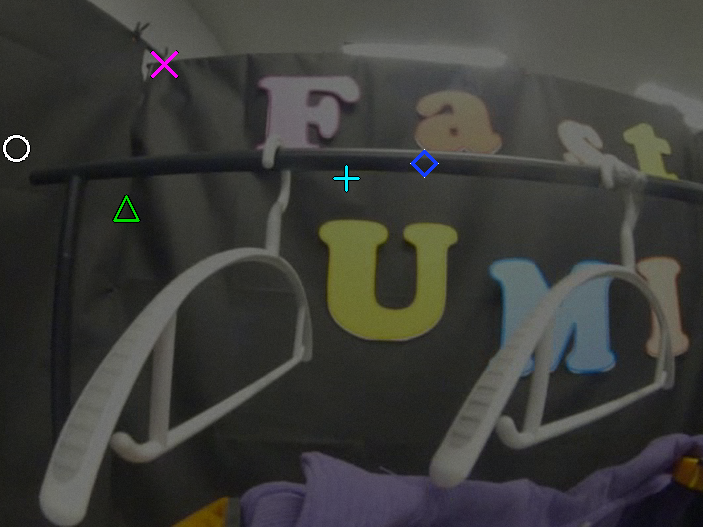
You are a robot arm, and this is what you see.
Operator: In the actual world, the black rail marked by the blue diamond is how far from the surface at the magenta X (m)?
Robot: Approx. 1.198 metres
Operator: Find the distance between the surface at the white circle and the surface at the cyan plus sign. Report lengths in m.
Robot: Approx. 0.773 metres
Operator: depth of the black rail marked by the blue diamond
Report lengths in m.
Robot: Approx. 0.280 metres
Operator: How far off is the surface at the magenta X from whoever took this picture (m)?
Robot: Approx. 1.097 metres
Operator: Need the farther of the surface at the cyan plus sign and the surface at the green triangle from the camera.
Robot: The surface at the cyan plus sign
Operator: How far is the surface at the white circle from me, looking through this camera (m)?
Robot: Approx. 0.604 metres
